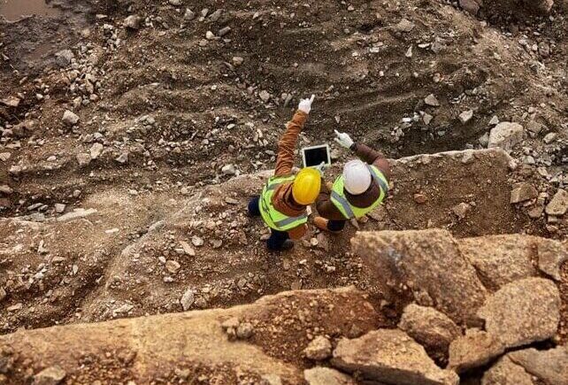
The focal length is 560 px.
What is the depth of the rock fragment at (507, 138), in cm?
573.4
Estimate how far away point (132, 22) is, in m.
6.203
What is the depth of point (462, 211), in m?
5.203
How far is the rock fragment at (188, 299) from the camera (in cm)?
454.7
